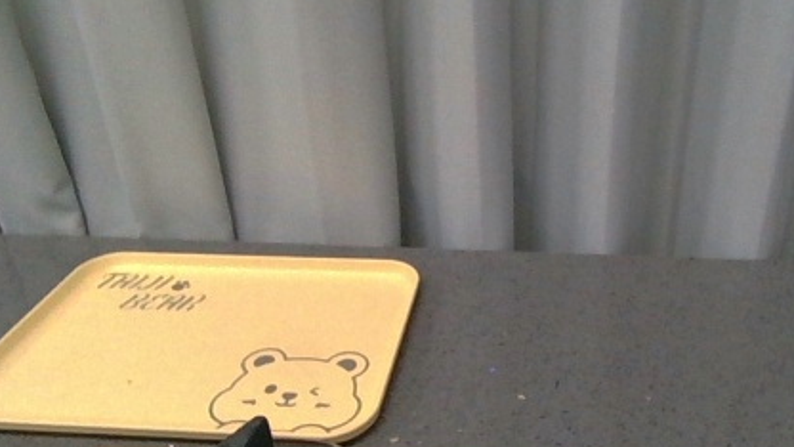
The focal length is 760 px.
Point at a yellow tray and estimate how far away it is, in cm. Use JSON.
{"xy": [149, 344], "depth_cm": 60.0}
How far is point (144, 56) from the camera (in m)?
0.639
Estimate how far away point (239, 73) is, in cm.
66.9
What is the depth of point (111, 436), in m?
0.514
